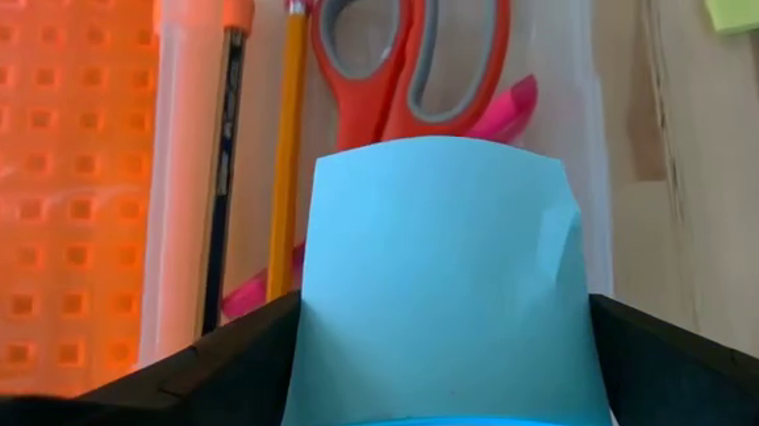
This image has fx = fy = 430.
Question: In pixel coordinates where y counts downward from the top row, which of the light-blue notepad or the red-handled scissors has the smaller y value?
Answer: the red-handled scissors

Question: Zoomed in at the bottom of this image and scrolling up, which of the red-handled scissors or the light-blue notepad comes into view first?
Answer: the light-blue notepad

